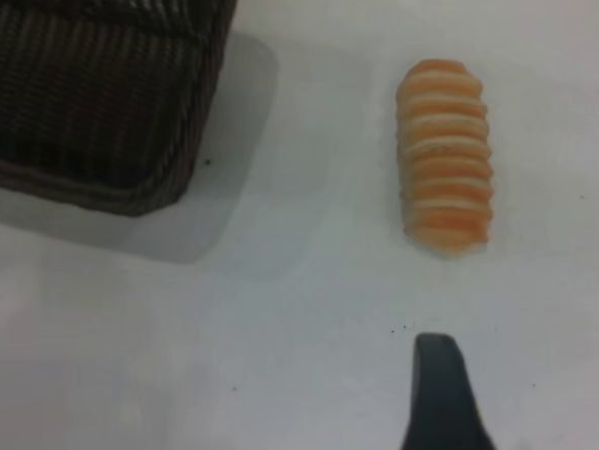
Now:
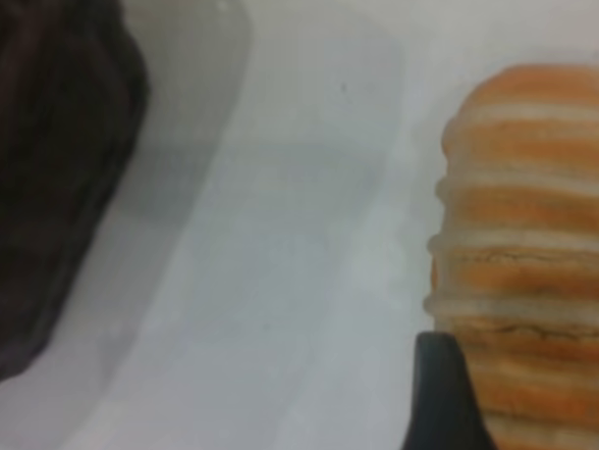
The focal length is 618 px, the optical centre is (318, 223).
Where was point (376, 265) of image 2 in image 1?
[377, 161]
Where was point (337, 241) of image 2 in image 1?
[356, 153]
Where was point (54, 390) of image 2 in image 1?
[213, 235]
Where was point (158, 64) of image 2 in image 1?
[251, 81]
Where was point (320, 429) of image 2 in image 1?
[359, 232]
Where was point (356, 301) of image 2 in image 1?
[369, 177]
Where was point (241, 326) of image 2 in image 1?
[313, 194]
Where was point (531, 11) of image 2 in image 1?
[434, 52]
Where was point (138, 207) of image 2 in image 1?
[248, 147]
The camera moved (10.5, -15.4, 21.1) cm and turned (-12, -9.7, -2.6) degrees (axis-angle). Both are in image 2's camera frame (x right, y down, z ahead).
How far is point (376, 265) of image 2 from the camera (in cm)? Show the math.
Match in image 1: (377, 161)
Lens distortion: small
Corrected for the turn = (377, 161) rotated by (12, 9.7, 2.6) degrees = (497, 26)
Shift in y = 26 - 265 = -239 px
Pixels from centre = 26 - 223 = -197 px
Depth = (focal length * move down - pixels from centre * move ahead) / shift = (618 * (-15.4) - (-197) * 21.1) / (-239) = (-9517.2 - (-4156.7)) / (-239) = -5360.5 / (-239) = 22.4 cm
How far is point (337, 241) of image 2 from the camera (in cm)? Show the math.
Match in image 1: (356, 153)
Lens distortion: small
Corrected for the turn = (356, 153) rotated by (12, 9.7, 2.6) degrees = (475, 17)
Shift in y = 17 - 241 = -224 px
Pixels from centre = 17 - 223 = -206 px
Depth = (focal length * move down - pixels from centre * move ahead) / shift = (618 * (-15.4) - (-206) * 21.1) / (-224) = (-9517.2 - (-4346.6)) / (-224) = -5170.6 / (-224) = 23.1 cm
